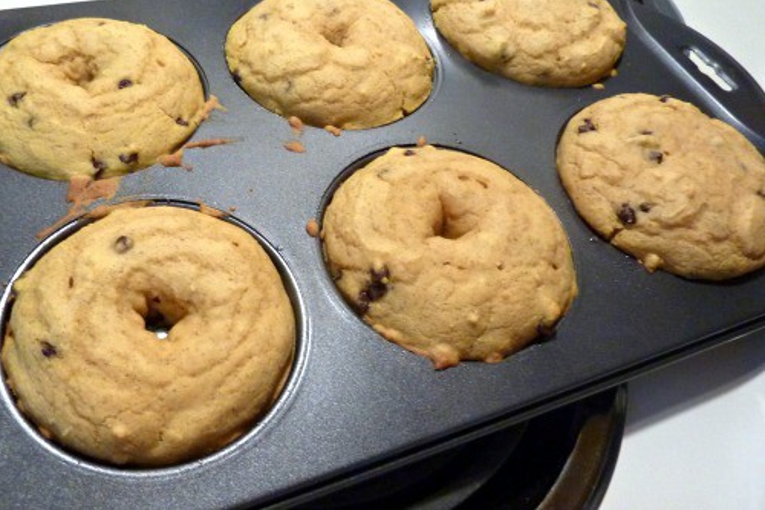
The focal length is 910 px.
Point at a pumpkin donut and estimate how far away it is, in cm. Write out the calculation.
Location: (126, 348)
Edge pixels: (3, 369), (288, 302)
Size in the image = √((288 - 3)² + (369 - 302)²) = 293 px
True size ≈ 8.5 cm
Depth = focal length × true size / size in the image = 910 × 8.5 / 293 = 26.4 cm
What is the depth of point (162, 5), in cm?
35.5
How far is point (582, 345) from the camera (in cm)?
28.7
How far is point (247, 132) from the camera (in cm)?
32.1
